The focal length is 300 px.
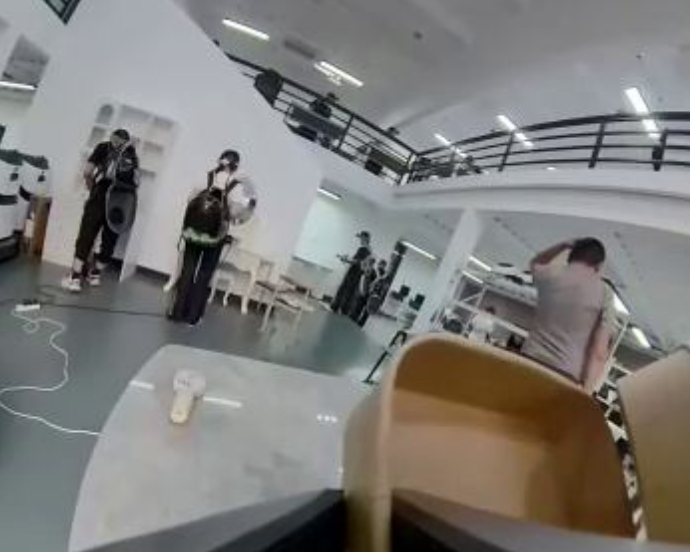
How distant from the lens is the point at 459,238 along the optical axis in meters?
3.88

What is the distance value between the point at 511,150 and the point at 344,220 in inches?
121.45

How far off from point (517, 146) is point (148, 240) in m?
4.85

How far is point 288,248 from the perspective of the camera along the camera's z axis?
392.7 centimetres

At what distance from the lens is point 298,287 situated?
10.879 ft

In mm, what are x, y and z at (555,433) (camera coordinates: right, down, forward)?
(138, 95, 152)

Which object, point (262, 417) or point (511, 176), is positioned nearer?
point (262, 417)

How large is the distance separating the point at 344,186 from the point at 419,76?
2892 millimetres

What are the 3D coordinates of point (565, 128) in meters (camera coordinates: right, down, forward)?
(2.779, -2.052, 3.371)

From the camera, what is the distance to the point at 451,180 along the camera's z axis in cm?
423.3

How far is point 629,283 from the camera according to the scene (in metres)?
3.17

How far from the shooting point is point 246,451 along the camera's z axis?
41.8 cm

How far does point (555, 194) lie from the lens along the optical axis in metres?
2.72

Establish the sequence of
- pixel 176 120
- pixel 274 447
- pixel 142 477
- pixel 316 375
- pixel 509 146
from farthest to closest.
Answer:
pixel 509 146 > pixel 176 120 > pixel 316 375 > pixel 274 447 > pixel 142 477

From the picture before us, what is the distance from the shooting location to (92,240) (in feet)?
8.14

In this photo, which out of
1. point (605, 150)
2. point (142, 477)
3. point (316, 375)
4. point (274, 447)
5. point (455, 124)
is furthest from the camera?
point (455, 124)

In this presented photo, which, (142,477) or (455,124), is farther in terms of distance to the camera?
(455,124)

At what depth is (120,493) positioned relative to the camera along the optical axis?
247 millimetres

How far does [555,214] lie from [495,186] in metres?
0.89

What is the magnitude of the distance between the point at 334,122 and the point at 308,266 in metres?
2.68

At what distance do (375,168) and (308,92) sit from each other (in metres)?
1.81

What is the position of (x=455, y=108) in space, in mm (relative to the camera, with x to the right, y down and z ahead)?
(2032, -3247, 5439)
